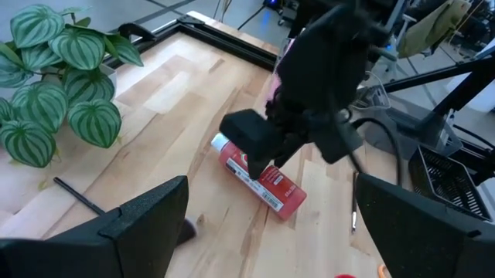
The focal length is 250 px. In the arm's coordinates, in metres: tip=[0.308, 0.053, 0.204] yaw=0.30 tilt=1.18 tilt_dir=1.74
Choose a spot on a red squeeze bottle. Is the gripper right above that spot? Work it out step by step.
Red squeeze bottle: pixel (275, 189)
Going straight down, the gripper lands: below the picture
Gap right in the picture ≈ 0.082 m
Gap up in the picture ≈ 0.139 m
Picture right, in the arm's axes = (cos(yaw), sin(yaw)) = (cos(0.30), sin(0.30)) = (0.955, 0.296)
Picture up, in the arm's axes = (-sin(yaw), cos(yaw)) = (-0.296, 0.955)
Move = gap right × picture right + gap up × picture up = 0.082 × (0.955, 0.296) + 0.139 × (-0.296, 0.955) = (0.037, 0.157) m
Goal = tip + move = (0.308, 0.053) + (0.037, 0.157) = (0.345, 0.210) m
Distance to move = √(0.037² + 0.157²) = 0.161 m
Lined up (within 0.02 m)? 0.161 ≥ 0.02, so no
